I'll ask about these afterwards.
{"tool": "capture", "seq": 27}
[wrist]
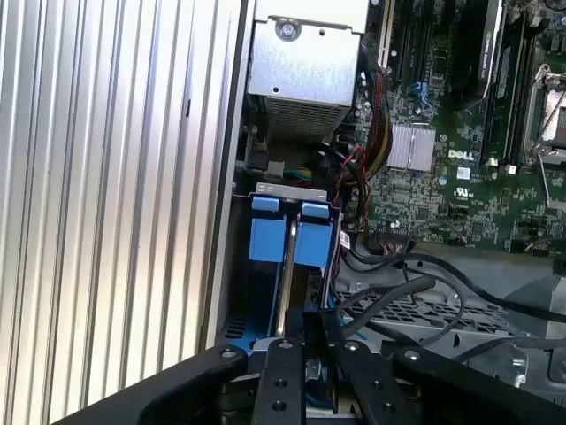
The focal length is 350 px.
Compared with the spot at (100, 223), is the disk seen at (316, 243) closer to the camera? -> Yes
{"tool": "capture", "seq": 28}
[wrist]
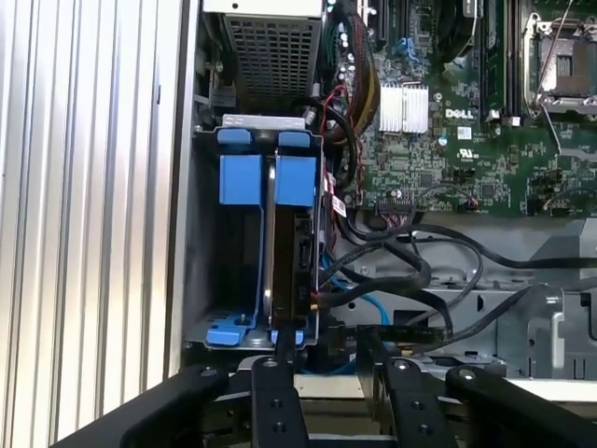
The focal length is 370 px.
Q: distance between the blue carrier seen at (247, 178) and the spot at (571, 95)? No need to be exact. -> 0.34 metres
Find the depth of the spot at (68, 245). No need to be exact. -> 0.34 metres
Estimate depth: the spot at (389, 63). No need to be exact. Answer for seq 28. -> 0.34 metres
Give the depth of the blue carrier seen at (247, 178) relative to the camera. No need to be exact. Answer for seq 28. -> 0.20 metres
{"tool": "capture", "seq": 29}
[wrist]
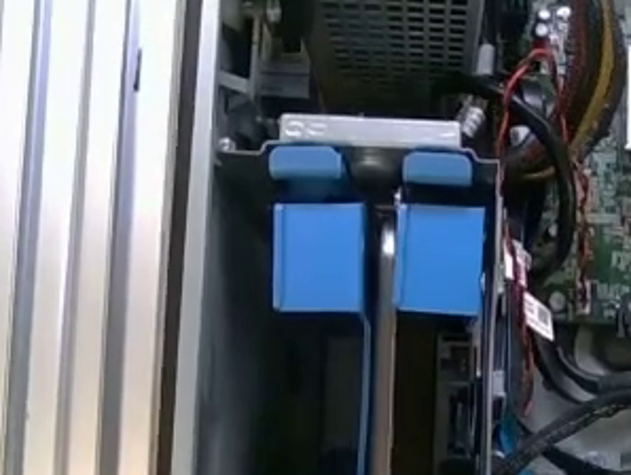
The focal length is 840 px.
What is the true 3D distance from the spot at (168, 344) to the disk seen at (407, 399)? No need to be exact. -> 0.06 metres
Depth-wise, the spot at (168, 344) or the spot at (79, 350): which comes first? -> The spot at (168, 344)
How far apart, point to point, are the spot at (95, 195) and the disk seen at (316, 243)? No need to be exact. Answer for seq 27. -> 0.27 metres
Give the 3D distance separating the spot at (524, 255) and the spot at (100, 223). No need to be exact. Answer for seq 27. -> 0.45 metres
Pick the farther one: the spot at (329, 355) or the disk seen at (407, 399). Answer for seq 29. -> The spot at (329, 355)
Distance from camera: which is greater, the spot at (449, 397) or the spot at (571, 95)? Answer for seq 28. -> The spot at (571, 95)
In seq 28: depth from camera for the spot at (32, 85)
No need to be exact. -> 0.35 metres
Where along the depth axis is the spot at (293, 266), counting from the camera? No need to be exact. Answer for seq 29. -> 0.21 metres
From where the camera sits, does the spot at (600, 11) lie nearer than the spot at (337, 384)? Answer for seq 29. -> Yes
